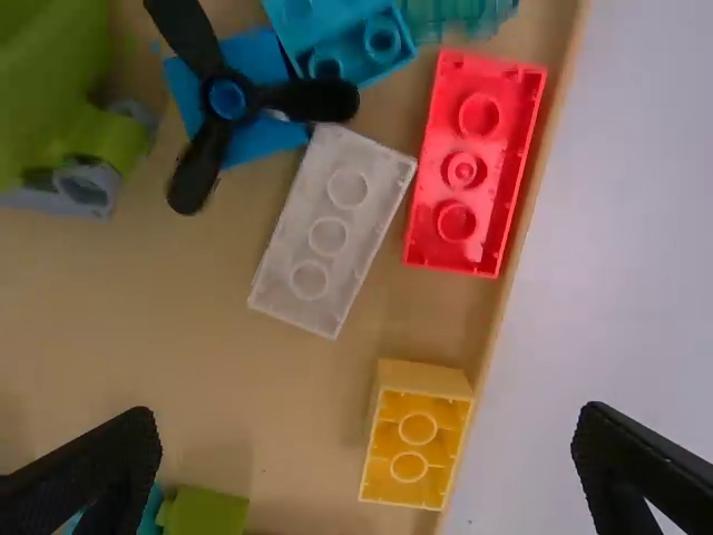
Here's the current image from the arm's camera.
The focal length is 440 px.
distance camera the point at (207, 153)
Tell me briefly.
Along the camera's viewing axis, the point at (207, 153) is 12.0 cm out.
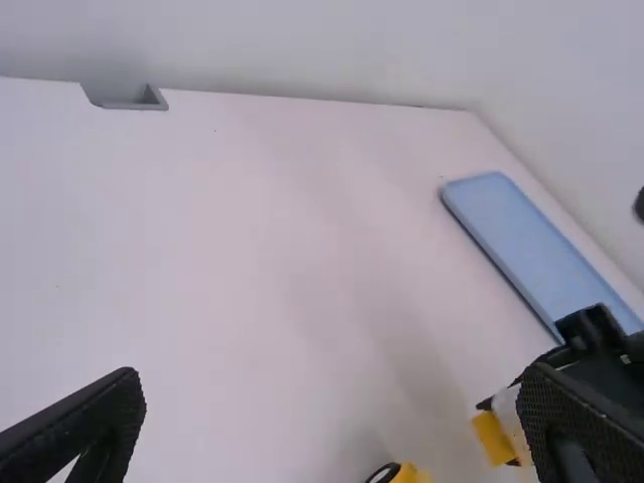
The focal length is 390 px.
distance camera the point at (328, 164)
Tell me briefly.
Along the camera's viewing axis, the point at (328, 164) is 45.5 cm out.
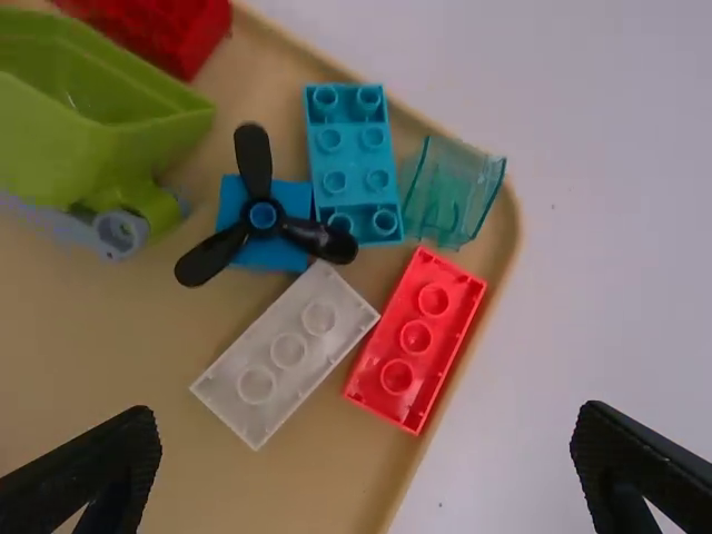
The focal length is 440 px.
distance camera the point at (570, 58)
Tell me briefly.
Along the camera's viewing axis, the point at (570, 58) is 21.5 cm out.
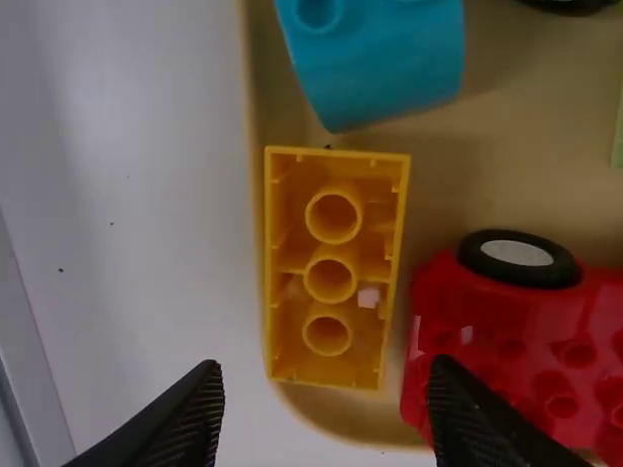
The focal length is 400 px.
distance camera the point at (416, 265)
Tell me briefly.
Along the camera's viewing axis, the point at (416, 265) is 11.9 cm out.
